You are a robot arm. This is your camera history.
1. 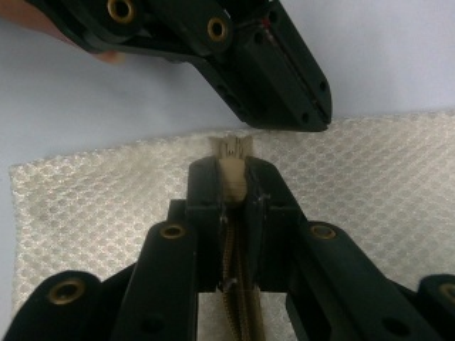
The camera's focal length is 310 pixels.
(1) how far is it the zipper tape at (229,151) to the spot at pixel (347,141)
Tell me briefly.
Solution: Estimated: 1.9 inches.
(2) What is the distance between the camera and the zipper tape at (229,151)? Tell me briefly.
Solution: It's 4.0 inches away.
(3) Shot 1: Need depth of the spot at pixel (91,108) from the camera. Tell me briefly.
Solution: Its depth is about 4.9 inches.
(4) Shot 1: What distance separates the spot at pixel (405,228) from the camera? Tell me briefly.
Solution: Close to 4.5 inches.
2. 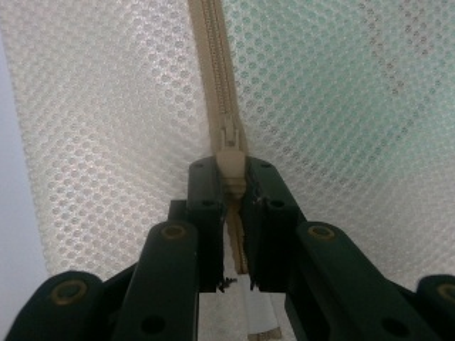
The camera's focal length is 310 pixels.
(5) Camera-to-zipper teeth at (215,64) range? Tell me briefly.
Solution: Approximately 4.9 inches.
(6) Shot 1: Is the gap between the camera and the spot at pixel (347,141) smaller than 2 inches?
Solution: No
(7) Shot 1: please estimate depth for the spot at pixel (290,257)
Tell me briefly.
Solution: Depth: 2.8 inches.
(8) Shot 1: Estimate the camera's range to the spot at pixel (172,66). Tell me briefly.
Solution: About 5.1 inches.
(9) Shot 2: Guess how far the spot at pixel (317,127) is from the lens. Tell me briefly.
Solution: Somewhere near 5.3 inches.
